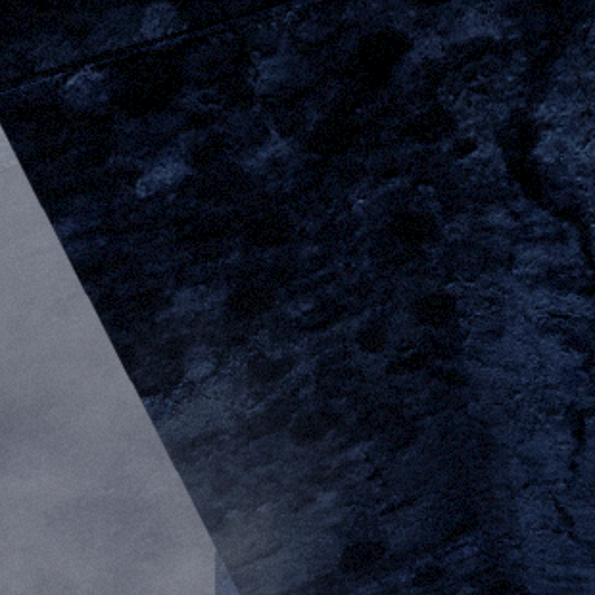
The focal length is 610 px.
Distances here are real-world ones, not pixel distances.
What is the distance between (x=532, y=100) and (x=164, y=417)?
68.6 inches

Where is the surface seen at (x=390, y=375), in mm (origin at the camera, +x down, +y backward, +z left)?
(330, -2529, -401)

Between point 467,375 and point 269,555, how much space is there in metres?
1.19

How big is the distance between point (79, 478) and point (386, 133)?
26.9ft

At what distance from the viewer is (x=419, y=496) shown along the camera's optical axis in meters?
2.79

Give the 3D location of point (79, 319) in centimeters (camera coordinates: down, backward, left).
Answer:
(58, -1559, 523)

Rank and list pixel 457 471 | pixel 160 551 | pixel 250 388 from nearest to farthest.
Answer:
1. pixel 250 388
2. pixel 457 471
3. pixel 160 551

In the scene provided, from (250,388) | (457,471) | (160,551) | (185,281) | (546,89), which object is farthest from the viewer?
(160,551)

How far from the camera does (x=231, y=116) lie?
6.88ft

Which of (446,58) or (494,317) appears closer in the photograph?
(446,58)

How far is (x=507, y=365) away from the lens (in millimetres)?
2398

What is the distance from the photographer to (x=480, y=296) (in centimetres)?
231

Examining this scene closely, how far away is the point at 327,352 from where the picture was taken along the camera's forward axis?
95.7 inches

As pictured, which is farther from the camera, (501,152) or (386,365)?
(386,365)

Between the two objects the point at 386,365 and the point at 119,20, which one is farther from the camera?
the point at 386,365

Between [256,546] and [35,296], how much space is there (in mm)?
17762

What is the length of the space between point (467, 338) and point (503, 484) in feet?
2.56

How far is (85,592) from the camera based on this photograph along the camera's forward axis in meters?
6.80

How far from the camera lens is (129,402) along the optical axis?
1066 cm

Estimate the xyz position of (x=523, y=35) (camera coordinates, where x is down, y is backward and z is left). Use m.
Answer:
(-0.79, -1.84, -0.69)

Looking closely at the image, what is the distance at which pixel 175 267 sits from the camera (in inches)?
88.2

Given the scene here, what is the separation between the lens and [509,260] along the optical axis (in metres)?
2.19

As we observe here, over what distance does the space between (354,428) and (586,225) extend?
1231 mm
